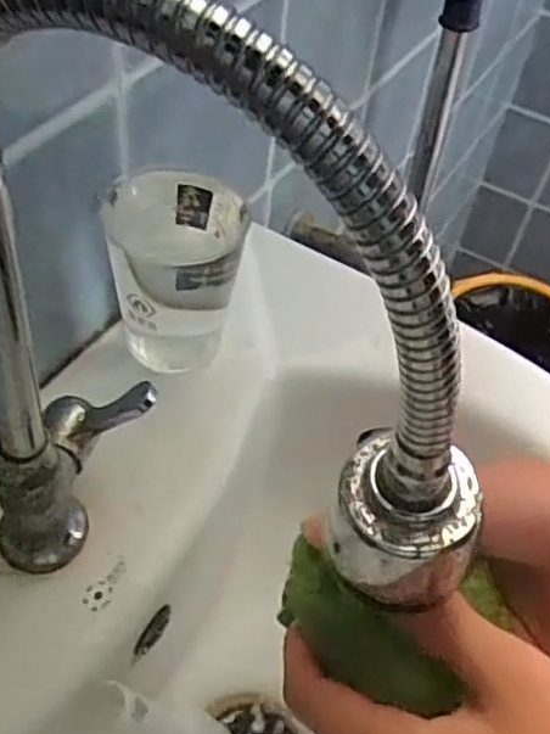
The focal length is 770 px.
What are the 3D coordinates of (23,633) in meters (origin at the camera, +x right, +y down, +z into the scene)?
(-0.108, 0.115, 0.330)

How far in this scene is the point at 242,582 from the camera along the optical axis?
47.0 cm

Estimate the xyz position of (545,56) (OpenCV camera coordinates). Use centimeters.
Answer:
(39.9, -45.8, 114.6)

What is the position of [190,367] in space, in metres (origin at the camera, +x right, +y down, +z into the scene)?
(-0.048, 0.000, 0.434)

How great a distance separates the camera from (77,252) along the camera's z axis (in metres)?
0.406

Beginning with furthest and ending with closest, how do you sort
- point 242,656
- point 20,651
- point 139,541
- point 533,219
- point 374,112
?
point 533,219 > point 374,112 > point 242,656 > point 139,541 > point 20,651

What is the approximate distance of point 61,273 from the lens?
1.339 ft

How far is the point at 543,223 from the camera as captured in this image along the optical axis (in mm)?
1293

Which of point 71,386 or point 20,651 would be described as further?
point 71,386

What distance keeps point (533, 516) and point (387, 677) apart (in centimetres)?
8.5

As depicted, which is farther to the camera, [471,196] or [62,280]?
[471,196]

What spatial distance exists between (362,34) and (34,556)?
0.439 meters

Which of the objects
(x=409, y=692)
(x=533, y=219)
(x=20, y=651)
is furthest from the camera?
(x=533, y=219)

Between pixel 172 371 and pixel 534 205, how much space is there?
1.002 meters

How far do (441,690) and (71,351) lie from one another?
0.281 m

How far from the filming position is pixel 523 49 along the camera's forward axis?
1.077 metres

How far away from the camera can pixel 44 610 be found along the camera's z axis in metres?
0.342

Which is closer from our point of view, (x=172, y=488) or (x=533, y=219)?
(x=172, y=488)

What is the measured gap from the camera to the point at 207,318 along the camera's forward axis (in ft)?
1.428

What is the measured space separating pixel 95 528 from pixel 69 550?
1.7cm

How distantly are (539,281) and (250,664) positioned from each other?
1051 millimetres

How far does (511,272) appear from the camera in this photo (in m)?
1.385

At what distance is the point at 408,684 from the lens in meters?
0.276
